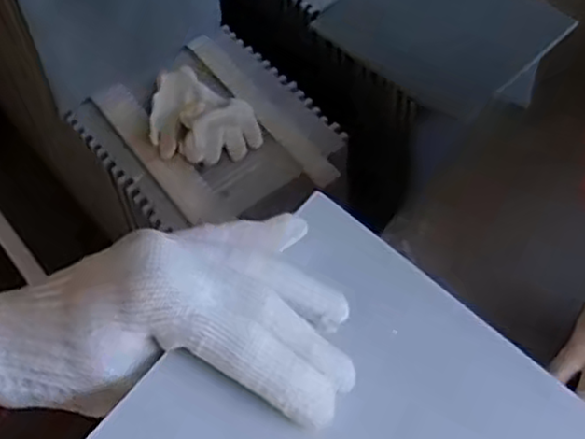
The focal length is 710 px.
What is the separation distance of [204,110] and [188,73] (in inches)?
3.41

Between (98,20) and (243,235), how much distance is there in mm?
757

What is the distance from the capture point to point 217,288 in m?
0.284

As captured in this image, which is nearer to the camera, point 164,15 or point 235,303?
point 235,303

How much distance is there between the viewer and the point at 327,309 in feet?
1.048

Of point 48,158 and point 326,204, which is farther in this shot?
point 48,158

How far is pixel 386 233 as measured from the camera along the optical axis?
0.802m

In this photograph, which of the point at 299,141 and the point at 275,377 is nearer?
the point at 275,377

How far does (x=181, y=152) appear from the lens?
99.5 cm

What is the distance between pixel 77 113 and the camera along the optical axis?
103.7 centimetres

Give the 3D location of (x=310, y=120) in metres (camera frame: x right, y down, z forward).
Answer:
(0.025, -0.144, 1.052)

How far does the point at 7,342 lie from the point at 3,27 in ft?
3.673

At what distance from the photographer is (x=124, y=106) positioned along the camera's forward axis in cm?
102.8

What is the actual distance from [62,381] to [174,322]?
0.053 m

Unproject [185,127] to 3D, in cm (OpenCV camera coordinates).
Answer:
(-15.2, -13.0, 99.8)

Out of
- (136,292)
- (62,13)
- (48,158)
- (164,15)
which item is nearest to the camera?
(136,292)

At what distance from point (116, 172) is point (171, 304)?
2.492ft

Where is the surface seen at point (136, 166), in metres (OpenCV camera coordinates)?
(-0.223, -0.076, 0.999)

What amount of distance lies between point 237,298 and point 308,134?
0.765m

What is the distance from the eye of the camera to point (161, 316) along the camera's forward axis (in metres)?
0.269

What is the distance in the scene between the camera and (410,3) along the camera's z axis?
1272 mm

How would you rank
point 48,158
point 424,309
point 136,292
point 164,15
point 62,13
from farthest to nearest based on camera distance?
1. point 48,158
2. point 164,15
3. point 62,13
4. point 424,309
5. point 136,292

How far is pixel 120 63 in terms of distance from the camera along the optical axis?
1.058 meters
